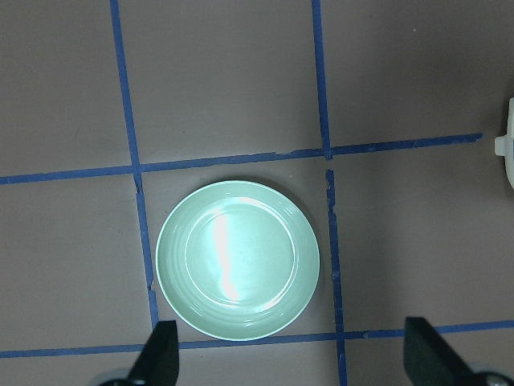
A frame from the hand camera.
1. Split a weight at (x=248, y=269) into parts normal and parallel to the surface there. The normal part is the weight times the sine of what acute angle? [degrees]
89
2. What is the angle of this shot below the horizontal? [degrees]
82
